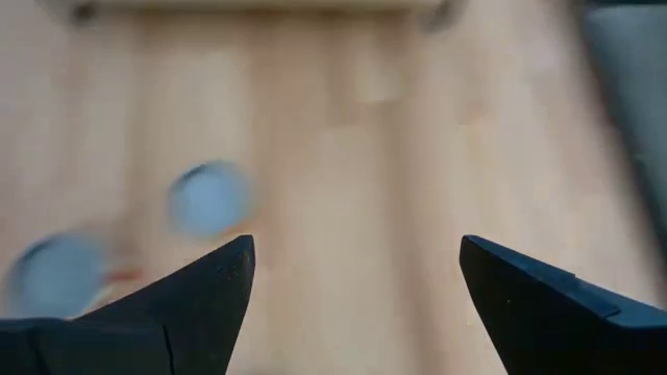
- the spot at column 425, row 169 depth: 14 inches.
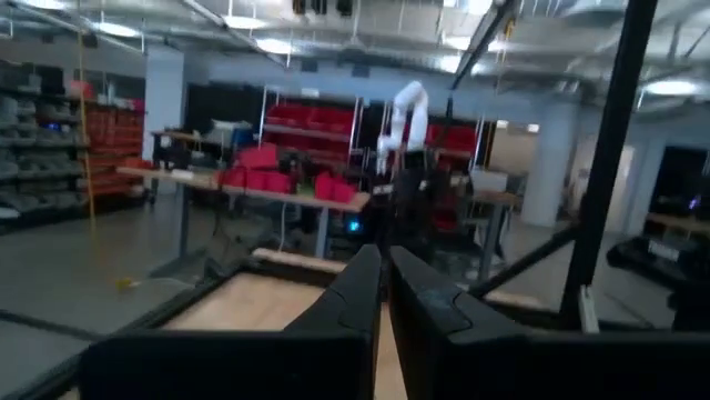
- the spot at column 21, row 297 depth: 84 inches.
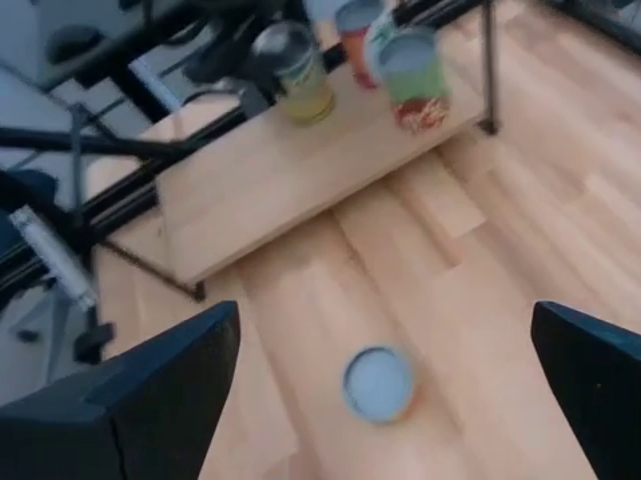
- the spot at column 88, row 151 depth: 22 inches.
